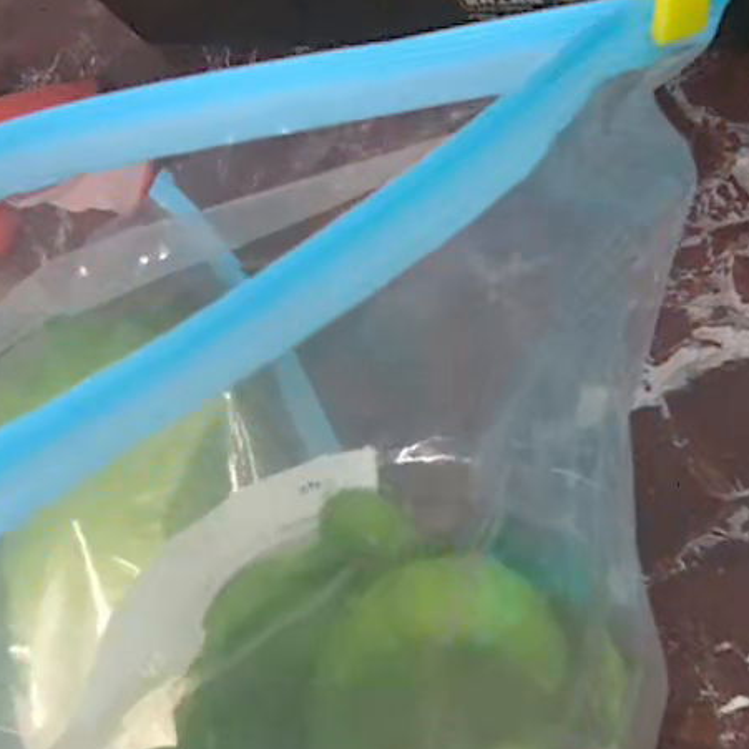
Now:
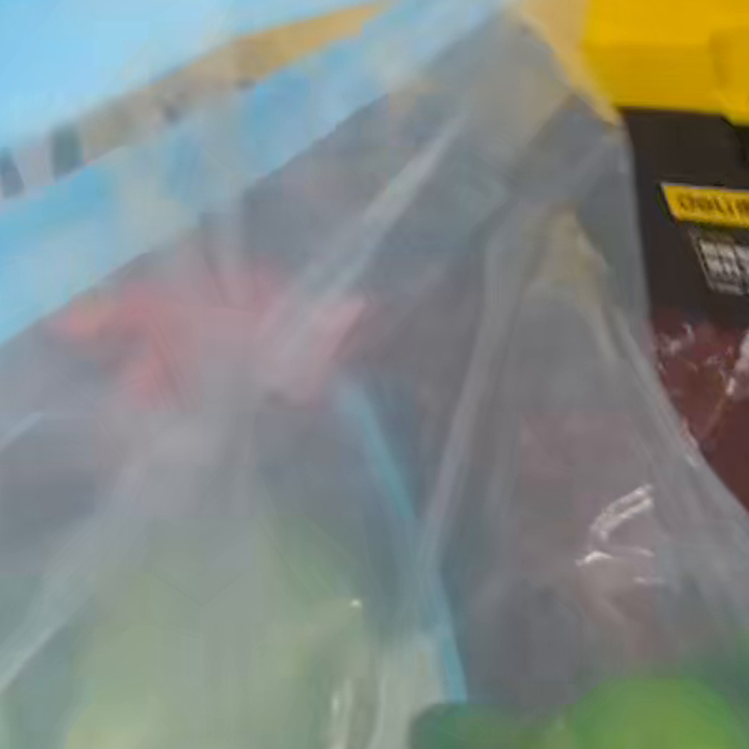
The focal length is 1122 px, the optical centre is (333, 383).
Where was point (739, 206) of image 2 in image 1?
out of view
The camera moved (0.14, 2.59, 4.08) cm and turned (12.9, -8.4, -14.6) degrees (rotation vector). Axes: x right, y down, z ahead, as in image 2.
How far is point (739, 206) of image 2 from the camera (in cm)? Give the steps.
Match in image 1: out of view, so can't triangulate
Depth by eye ≈ 39.5 cm
